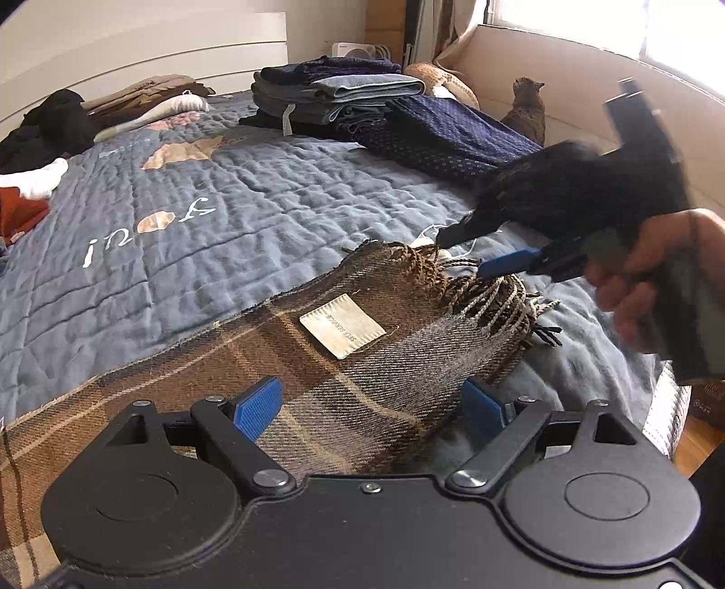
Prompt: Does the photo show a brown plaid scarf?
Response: Yes.

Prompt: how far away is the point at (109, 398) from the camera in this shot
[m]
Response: 0.167 metres.

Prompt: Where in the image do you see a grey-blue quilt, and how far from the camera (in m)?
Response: (204, 218), 0.395 metres

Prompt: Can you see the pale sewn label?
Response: Yes.

